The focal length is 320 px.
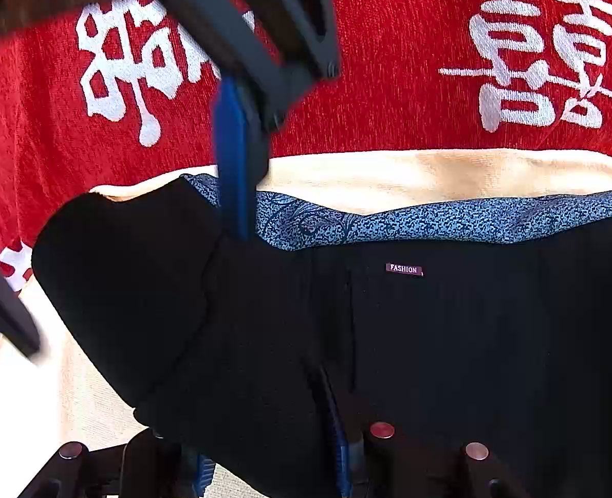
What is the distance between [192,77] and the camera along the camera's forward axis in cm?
24.5

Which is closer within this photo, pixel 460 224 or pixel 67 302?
pixel 67 302

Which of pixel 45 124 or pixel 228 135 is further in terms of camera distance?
pixel 45 124

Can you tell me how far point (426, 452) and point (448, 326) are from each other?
9.4cm

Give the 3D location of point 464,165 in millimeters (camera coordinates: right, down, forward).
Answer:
(133, -72, 234)

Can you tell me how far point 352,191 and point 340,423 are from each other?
0.669 ft

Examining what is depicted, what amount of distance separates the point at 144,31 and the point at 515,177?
0.35 meters

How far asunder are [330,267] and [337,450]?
0.12 meters

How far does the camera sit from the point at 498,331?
0.14 metres

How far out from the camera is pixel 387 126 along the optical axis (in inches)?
9.89

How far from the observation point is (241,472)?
0.07 meters

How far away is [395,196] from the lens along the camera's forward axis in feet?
0.82

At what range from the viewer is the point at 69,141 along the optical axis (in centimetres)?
28.1

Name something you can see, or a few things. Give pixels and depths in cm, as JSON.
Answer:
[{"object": "red cloth", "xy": [374, 91], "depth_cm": 23.6}, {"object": "blue patterned waistband", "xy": [425, 225], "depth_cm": 18.6}, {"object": "cream cloth", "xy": [425, 174], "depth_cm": 24.9}]

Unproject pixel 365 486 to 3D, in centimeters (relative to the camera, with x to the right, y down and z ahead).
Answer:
(1.7, 5.8, 6.2)

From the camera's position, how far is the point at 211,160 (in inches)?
11.67

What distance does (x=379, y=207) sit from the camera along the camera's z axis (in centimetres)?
24.4
